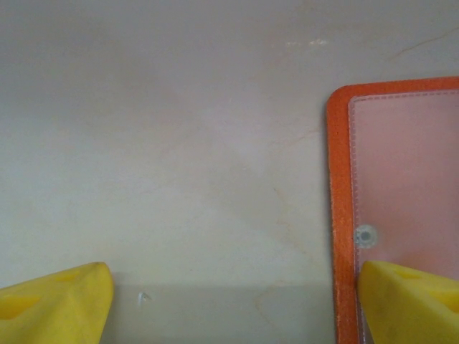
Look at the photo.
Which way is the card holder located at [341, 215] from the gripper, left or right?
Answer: Right.
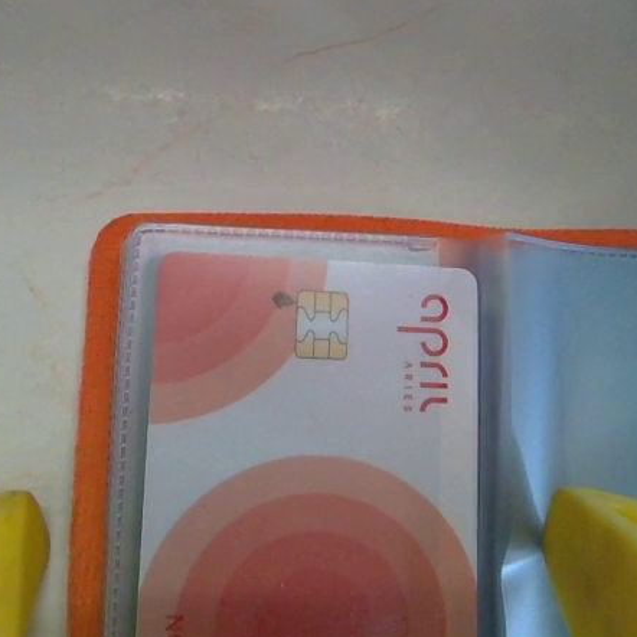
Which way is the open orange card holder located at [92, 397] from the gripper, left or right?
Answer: Left.
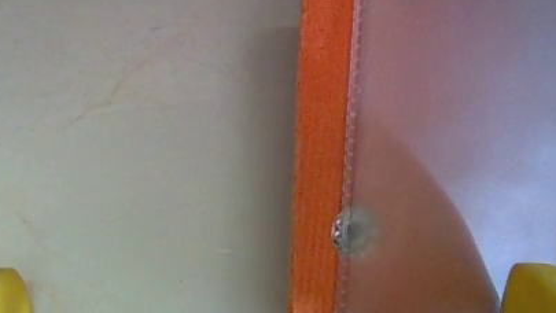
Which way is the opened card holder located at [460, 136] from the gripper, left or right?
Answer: Right.
